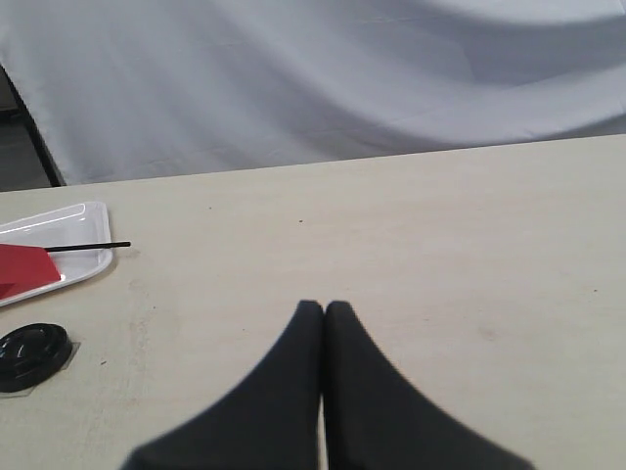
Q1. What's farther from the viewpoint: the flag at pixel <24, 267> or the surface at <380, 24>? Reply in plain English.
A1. The surface at <380, 24> is further away.

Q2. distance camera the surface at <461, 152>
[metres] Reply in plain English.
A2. Roughly 0.686 m from the viewpoint.

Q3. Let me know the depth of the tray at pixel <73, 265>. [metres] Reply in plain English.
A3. Approximately 0.553 m.

